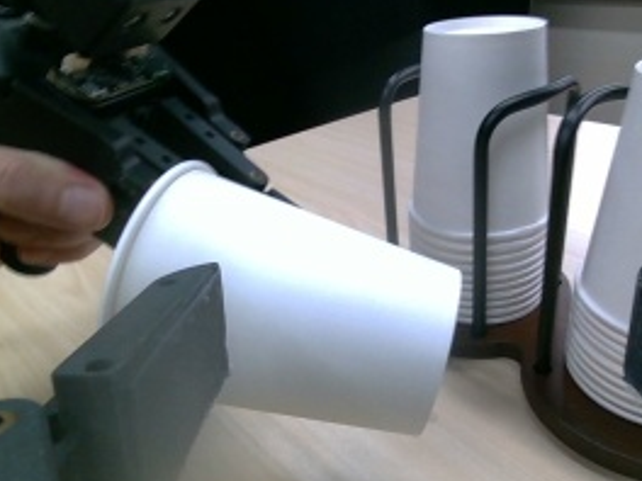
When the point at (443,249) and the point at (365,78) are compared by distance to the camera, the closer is the point at (443,249).
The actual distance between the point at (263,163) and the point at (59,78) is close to 38.2 cm.
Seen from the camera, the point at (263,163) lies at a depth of 55.1 cm.
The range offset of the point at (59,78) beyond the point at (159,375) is 9.8 cm.
